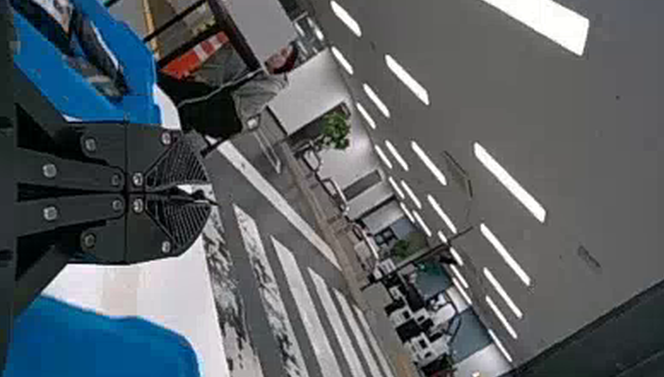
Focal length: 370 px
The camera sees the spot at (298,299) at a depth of 3.67 m.
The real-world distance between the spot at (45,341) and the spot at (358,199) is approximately 9.04 m.
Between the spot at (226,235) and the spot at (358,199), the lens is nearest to the spot at (226,235).
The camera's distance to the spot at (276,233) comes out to 4.31 m.
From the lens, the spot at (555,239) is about 4.23 m away.
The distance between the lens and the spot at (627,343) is 1.26 m.
